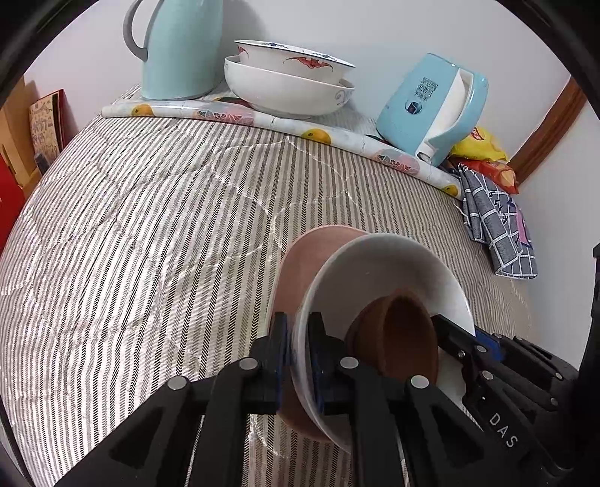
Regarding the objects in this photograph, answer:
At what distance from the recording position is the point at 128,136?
0.663ft

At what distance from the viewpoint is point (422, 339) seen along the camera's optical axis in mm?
119

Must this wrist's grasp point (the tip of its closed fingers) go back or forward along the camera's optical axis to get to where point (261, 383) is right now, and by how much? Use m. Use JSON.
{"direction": "back", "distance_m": 0.060}

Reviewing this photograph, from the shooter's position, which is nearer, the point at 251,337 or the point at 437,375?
the point at 437,375

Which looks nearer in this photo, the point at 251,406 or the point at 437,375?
the point at 251,406

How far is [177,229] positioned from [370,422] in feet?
0.600

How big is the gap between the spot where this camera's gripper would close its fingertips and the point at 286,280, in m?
0.024

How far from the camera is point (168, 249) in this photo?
16.1cm

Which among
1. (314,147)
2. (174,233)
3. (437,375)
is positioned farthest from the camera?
(314,147)

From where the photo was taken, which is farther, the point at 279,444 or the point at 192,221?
the point at 192,221

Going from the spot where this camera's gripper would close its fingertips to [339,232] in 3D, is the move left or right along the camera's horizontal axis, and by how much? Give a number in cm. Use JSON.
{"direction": "right", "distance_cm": 3.0}

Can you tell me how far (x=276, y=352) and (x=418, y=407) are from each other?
56mm

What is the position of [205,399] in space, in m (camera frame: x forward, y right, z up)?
(0.063, -0.031, -0.047)

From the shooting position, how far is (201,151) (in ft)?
0.715

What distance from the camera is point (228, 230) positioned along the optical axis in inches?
7.21

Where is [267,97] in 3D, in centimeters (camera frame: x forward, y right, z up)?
(22.6, -3.4, 19.7)

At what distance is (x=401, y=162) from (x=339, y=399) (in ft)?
1.060

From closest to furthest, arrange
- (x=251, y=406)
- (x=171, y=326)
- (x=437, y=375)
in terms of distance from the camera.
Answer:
(x=251, y=406) → (x=437, y=375) → (x=171, y=326)

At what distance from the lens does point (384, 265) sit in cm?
13.1

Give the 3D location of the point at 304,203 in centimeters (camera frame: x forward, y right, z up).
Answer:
(22.1, 0.8, 5.6)

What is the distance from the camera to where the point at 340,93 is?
0.758 feet

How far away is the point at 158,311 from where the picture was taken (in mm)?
138

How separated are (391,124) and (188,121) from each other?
1.033 feet

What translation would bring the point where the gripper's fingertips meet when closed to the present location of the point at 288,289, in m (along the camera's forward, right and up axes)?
(-0.002, -0.004, 0.018)

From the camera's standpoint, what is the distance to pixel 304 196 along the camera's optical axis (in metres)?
0.224

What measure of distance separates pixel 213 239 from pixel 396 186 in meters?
0.248

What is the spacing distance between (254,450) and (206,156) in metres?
0.268
